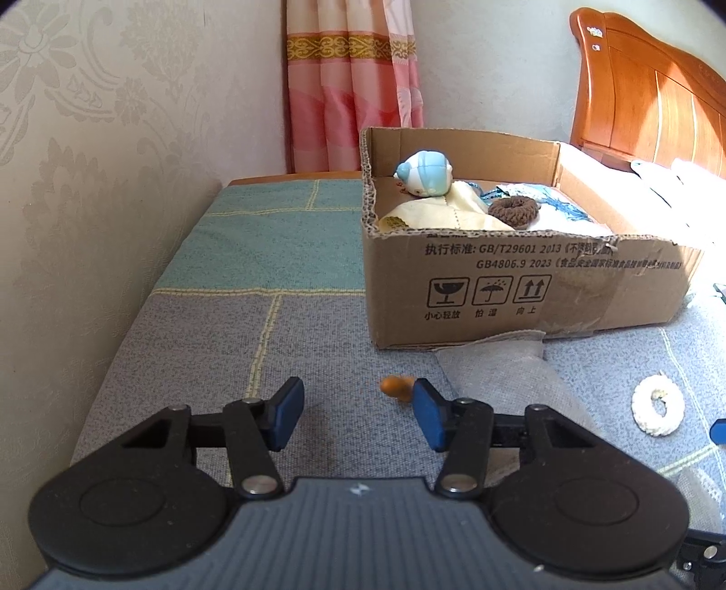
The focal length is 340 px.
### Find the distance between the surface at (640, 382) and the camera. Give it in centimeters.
Maybe 15 cm.

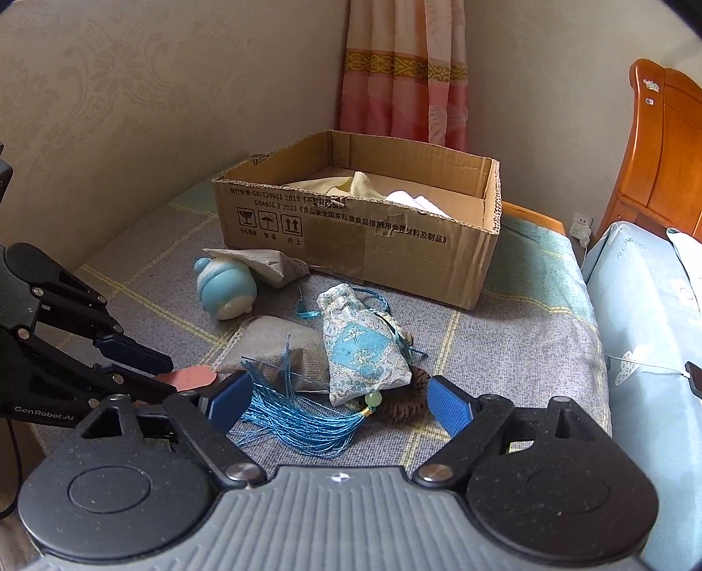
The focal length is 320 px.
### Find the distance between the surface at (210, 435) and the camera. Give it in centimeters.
Maybe 7 cm.

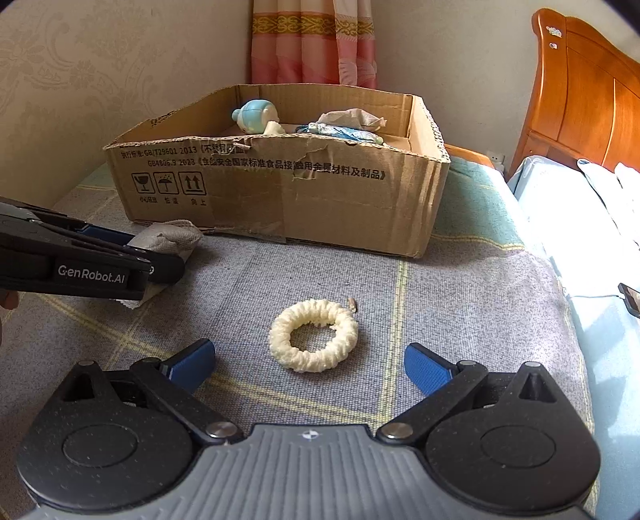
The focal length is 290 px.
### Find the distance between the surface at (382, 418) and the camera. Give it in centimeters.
Maybe 13 cm.

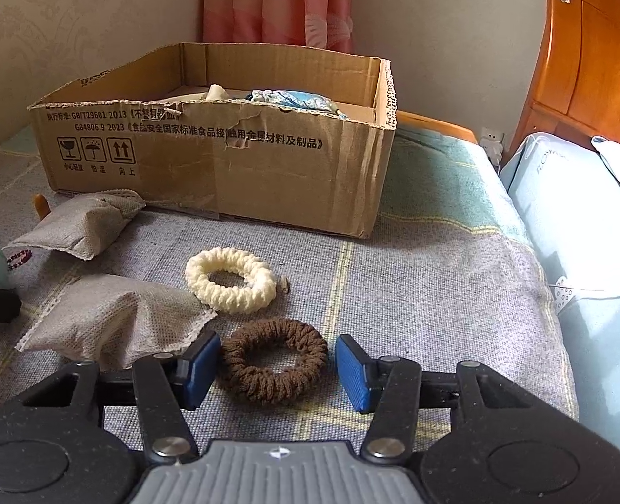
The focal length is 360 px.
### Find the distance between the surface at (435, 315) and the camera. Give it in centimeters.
Maybe 19 cm.

